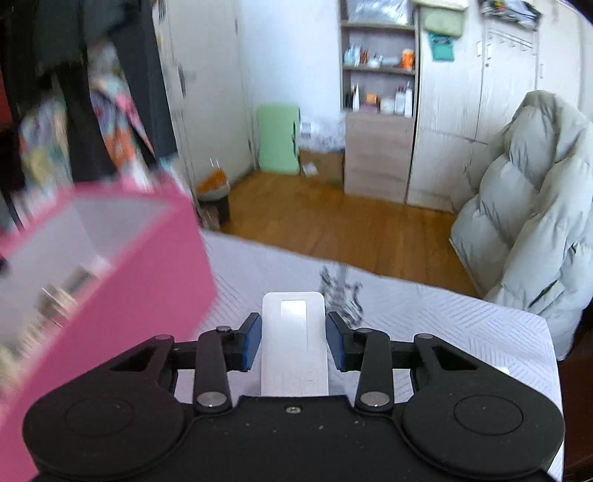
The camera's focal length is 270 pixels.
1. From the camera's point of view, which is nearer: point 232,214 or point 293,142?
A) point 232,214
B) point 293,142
A
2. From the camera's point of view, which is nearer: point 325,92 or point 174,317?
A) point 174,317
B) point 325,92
A
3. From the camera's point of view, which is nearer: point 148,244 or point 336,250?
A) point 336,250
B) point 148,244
B
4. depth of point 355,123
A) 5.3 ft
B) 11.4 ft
A
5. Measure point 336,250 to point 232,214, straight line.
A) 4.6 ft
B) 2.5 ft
B
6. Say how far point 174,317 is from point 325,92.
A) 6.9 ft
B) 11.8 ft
A
